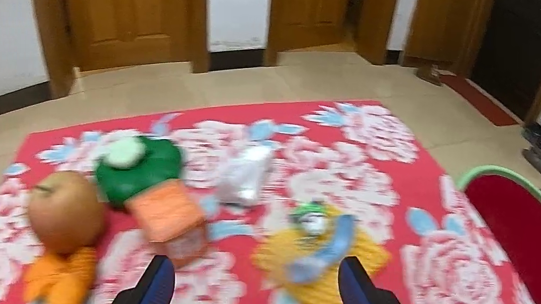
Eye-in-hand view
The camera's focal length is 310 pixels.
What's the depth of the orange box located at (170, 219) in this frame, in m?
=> 0.21 m
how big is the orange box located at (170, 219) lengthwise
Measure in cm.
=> 7 cm
